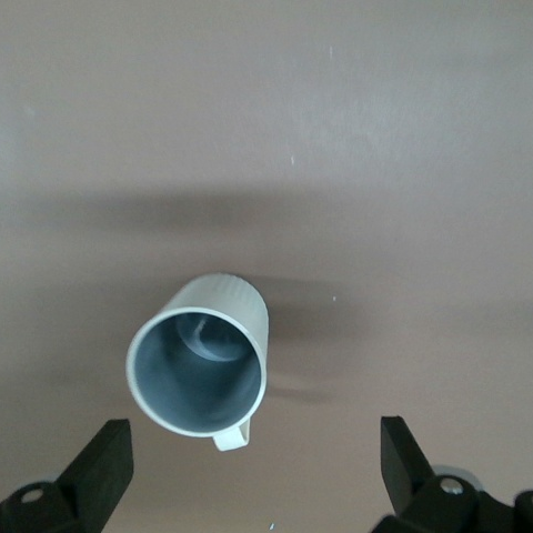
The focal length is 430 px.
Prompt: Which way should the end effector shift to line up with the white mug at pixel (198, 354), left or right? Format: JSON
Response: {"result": "left"}

